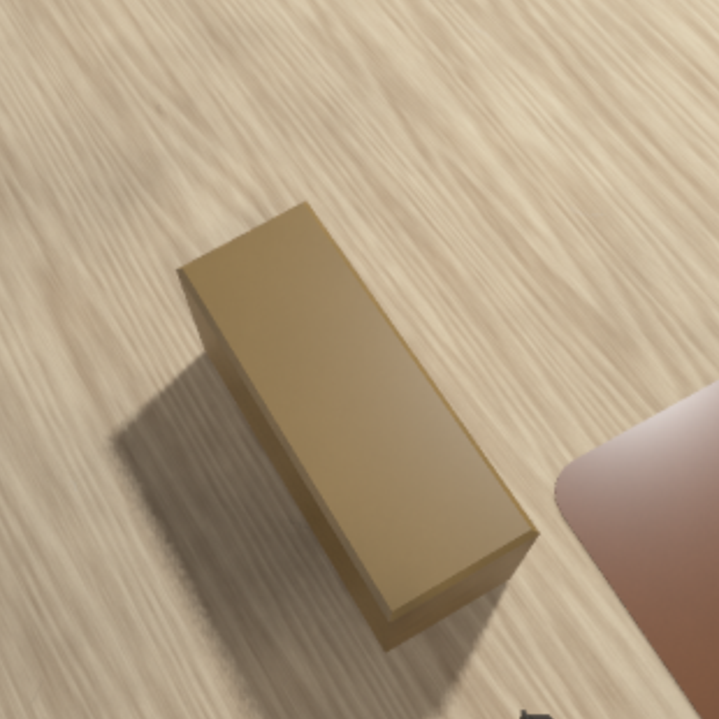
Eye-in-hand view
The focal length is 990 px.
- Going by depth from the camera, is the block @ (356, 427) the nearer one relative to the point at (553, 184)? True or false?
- true
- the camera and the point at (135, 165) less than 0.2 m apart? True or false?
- false
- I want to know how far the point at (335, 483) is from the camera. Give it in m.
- It's roughly 0.204 m from the lens.
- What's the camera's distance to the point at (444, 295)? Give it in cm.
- Estimated at 27.4 cm.
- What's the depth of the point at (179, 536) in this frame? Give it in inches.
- The depth is 9.7 in.
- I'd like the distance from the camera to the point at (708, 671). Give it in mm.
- The point at (708, 671) sits about 234 mm away.
